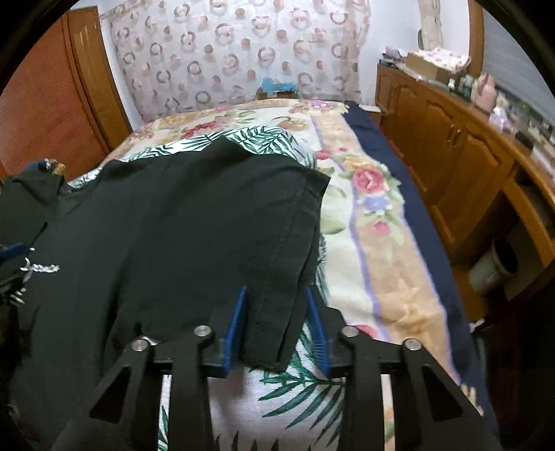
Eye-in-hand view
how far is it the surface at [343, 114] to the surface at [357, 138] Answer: Straight line: 30.1cm.
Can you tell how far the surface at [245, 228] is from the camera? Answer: It's 17.0cm away.
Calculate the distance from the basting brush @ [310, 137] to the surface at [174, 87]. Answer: I can't answer that: there isn't a basting brush in the photo.
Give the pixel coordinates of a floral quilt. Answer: [375, 208]
